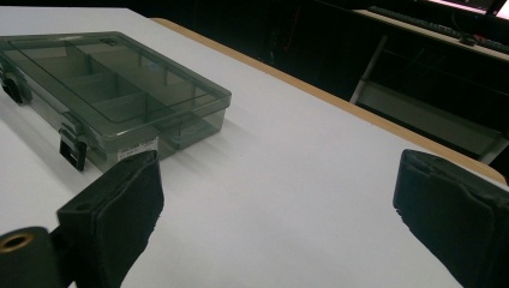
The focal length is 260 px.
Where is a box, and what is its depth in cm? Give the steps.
Pixel: (126, 103)
Endpoints: (30, 104), (229, 96)
Size in pixels = √((229 − 30)² + (104 − 96)²) = 199 px
Real size ≈ 18.2 cm
Distance from the camera = focal length × real size / size in pixels = 260 × 18.2 / 199 = 23.8 cm
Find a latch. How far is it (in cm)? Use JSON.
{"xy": [73, 147], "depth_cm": 18.9}
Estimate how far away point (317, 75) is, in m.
1.754
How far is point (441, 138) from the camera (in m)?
1.527
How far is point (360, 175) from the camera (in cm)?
28.6
